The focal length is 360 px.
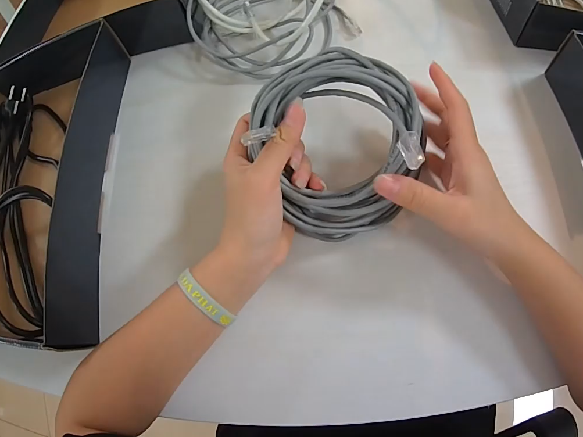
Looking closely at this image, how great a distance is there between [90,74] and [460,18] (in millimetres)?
414

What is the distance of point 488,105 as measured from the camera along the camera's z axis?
31.1 centimetres

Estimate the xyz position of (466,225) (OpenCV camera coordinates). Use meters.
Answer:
(0.110, 0.004, 0.208)

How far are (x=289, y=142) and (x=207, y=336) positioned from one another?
0.485 ft

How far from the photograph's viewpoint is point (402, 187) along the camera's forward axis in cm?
21.3

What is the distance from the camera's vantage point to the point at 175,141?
33.8 centimetres

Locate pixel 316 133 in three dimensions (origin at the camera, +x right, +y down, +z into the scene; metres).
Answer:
(0.022, -0.078, 0.321)

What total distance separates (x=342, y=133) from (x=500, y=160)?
0.507 ft

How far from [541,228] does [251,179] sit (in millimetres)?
259

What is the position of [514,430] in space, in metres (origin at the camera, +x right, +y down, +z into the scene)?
(0.351, 0.343, 0.415)

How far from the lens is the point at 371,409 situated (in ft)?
0.84

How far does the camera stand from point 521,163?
28.9 centimetres

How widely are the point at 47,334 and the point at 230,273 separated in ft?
0.52

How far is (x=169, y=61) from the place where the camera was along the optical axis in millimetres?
372

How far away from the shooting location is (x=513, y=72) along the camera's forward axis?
1.035ft

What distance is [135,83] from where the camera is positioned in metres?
0.37

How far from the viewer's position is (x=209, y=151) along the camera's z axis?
330 millimetres
